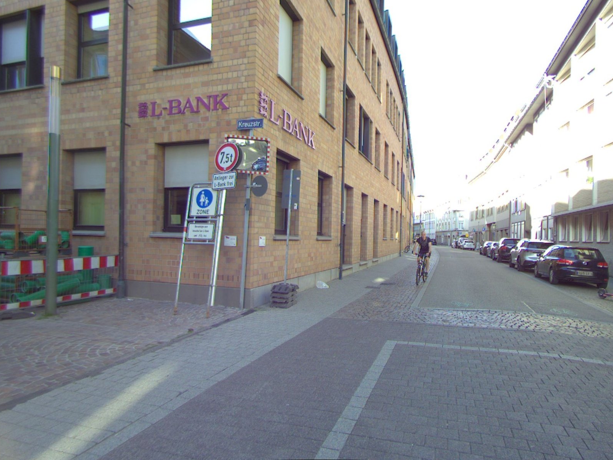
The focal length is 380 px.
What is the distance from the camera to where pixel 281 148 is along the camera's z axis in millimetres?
9519

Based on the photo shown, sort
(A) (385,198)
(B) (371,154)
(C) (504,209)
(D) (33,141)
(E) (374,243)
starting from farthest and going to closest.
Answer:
(C) (504,209), (A) (385,198), (E) (374,243), (B) (371,154), (D) (33,141)

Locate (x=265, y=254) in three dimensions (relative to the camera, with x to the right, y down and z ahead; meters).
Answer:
(-0.94, 0.55, 8.76)

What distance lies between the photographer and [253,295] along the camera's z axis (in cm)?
832

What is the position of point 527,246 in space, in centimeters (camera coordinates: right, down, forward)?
(1094, 78, 1820)

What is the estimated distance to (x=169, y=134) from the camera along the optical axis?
8.77 meters

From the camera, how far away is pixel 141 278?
9039mm

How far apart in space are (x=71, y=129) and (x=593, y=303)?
45.1 feet

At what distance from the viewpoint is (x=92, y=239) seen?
957 centimetres

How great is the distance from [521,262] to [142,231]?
56.8 feet

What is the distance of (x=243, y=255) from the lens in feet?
26.1

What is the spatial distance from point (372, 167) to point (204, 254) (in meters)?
14.0

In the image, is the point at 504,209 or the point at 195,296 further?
the point at 504,209

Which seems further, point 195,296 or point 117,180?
point 117,180

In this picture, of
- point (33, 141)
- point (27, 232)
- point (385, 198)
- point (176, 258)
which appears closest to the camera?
point (176, 258)

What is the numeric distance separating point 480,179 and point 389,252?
143 ft

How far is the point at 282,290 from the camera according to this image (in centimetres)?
831

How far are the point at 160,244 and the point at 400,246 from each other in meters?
29.9

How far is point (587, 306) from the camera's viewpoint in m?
8.52

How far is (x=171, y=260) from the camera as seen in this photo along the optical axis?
870cm

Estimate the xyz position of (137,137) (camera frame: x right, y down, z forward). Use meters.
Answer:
(-3.98, -2.09, 9.09)

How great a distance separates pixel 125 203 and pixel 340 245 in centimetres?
801

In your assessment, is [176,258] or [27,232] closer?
[176,258]
